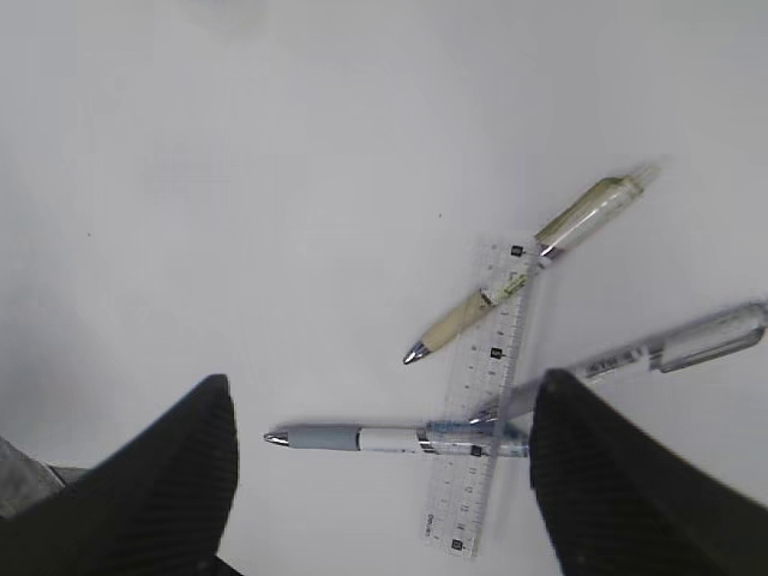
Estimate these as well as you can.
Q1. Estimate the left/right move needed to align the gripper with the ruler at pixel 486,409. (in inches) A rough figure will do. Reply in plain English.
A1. Around 2in right.

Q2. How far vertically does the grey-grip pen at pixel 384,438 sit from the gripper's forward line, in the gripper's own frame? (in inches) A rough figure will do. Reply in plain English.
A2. 5in down in the tool frame.

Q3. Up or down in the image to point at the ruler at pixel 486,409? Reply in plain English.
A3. Nudge it down.

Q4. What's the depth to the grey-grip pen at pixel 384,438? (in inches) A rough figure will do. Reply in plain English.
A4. Looks like 12in.

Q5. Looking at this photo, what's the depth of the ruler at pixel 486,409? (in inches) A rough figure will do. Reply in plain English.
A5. Approximately 11in.

